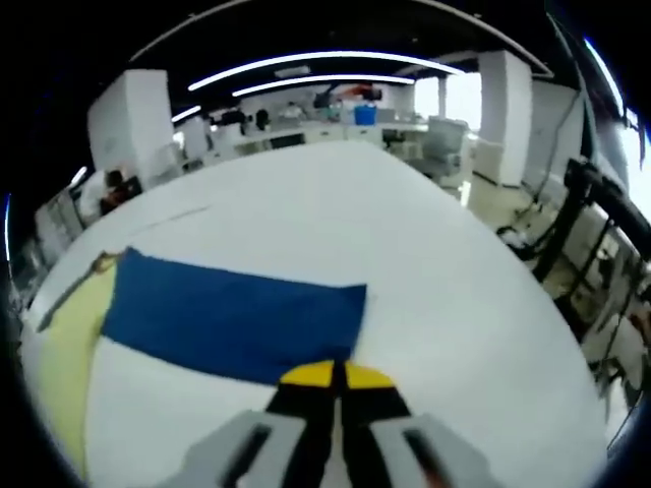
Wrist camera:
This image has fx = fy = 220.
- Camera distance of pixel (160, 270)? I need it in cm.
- 21.6 centimetres
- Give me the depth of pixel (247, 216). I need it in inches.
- 12.1 inches
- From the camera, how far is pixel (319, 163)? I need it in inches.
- 21.2 inches
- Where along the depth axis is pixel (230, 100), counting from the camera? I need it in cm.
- 401.0 centimetres
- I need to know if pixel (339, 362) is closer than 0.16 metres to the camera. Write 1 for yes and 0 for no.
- 1
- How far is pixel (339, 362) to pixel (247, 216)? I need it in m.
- 0.271 metres
